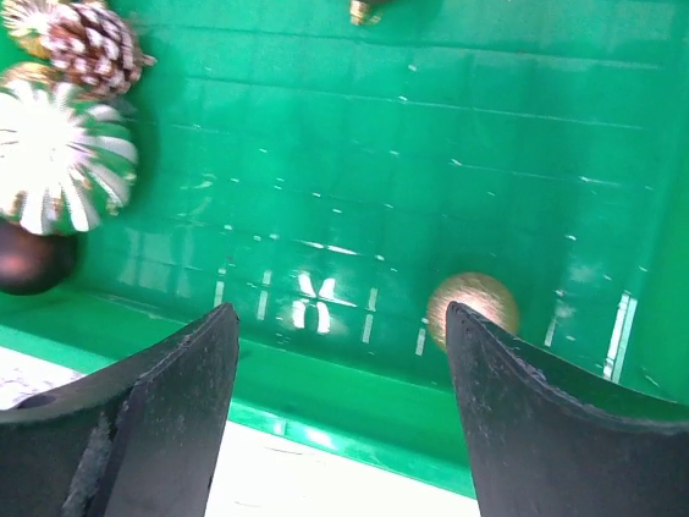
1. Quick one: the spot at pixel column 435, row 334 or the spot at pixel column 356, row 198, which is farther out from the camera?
The spot at pixel column 356, row 198 is further.
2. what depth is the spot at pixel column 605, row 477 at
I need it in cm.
Maybe 5.9 cm.
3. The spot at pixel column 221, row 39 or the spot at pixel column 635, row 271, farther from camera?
The farther one is the spot at pixel column 221, row 39.
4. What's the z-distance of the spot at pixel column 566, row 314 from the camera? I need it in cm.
About 21.2 cm.
